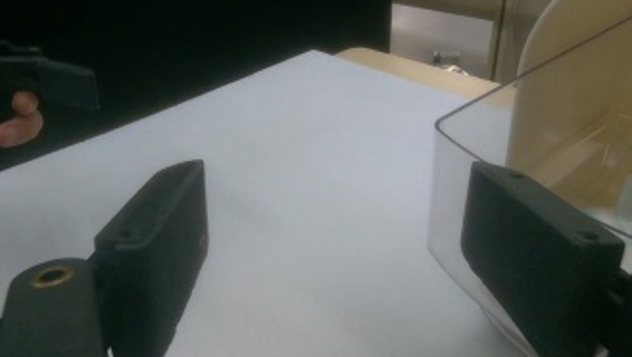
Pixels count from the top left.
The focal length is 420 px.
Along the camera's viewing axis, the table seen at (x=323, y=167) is 0.412 m out.
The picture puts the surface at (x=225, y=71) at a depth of 0.996 m.
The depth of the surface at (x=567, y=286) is 0.064 m.
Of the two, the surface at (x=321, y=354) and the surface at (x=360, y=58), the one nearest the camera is the surface at (x=321, y=354).
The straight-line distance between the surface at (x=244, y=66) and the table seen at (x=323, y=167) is 0.707 m.
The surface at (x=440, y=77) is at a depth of 0.594 m.
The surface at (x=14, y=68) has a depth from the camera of 0.243 m.
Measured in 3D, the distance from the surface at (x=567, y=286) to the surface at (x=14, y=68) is 0.297 m.
